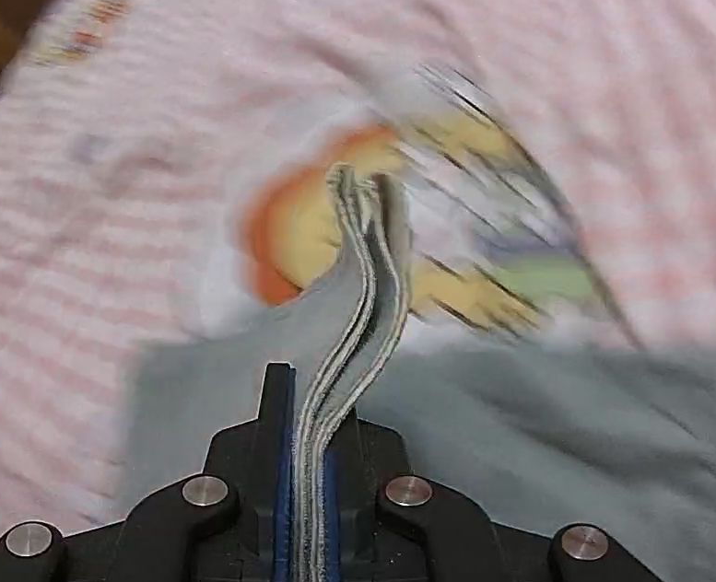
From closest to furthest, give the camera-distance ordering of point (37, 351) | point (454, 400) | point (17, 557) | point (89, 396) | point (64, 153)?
point (17, 557) < point (454, 400) < point (89, 396) < point (37, 351) < point (64, 153)

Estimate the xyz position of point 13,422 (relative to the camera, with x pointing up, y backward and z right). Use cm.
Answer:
(-12.1, -41.8, -29.3)

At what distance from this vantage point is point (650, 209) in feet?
0.96

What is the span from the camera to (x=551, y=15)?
396 millimetres

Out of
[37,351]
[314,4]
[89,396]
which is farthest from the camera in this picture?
[314,4]

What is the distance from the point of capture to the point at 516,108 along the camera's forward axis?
363mm

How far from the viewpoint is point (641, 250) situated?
0.28 m

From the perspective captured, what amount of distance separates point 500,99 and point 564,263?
0.13m

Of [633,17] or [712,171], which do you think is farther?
[633,17]

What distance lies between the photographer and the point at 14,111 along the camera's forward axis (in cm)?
76.7

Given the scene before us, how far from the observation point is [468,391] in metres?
0.26

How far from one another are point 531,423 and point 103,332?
0.36 metres

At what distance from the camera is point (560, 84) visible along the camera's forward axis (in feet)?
1.19

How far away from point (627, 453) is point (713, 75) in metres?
0.25

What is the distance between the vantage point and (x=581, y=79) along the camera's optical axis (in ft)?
1.17

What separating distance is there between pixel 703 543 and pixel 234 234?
1.215 feet

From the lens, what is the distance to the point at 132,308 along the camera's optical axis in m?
0.45

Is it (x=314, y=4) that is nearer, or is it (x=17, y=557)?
(x=17, y=557)

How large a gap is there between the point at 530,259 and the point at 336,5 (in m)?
0.35

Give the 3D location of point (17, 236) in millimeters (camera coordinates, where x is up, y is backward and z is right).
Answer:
(59, -602, -415)

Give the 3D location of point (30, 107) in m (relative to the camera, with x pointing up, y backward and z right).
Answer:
(0.283, -0.756, -0.516)

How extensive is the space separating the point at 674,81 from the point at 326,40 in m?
0.31

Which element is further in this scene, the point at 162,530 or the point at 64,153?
the point at 64,153
